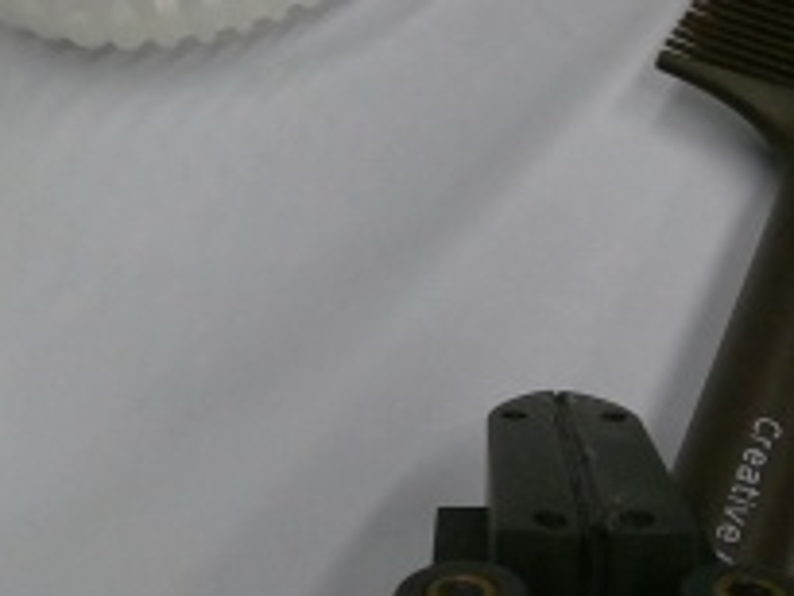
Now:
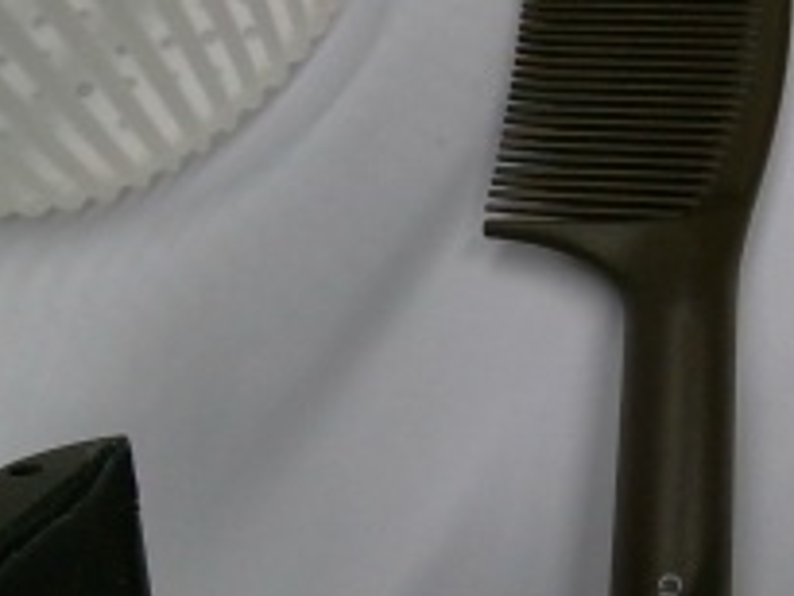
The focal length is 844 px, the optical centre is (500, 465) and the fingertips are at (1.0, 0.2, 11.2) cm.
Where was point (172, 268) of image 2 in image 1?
[264, 123]
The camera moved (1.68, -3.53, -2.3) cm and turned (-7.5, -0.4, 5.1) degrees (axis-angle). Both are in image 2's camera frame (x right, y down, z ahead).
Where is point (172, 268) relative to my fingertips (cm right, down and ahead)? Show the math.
In image 1: (264, 123)
Lens distortion: small
With the camera's turn undone = (264, 123) rotated by (7.5, 0.4, -5.1) degrees = (219, 12)
Shift in y = 12 − 268 = -256 px
Pixels from centre = 12 − 465 = -453 px
Depth = (focal length × move down − pixels from centre × move ahead) / shift = (844 × (-3.53) − (-453) × (-2.3)) / (-256) = (-2979.32 − 1041.9) / (-256) = -4021.22 / (-256) = 15.7 cm
Right of the camera = (x − centre x) × depth / focal length = (172 − 500) × 15.7 / 844 = -6.1 cm
Down from the camera = (y − centre y) × depth / focal length = (268 − 465) × 15.7 / 844 = -3.7 cm
From the fingertips = (right, down, depth) − fingertips = (-6.1, -3.7, 15.7) − (1.0, 0.2, 11.2) = (-7.1, -3.9, 4.5) cm
Between the fingers? no
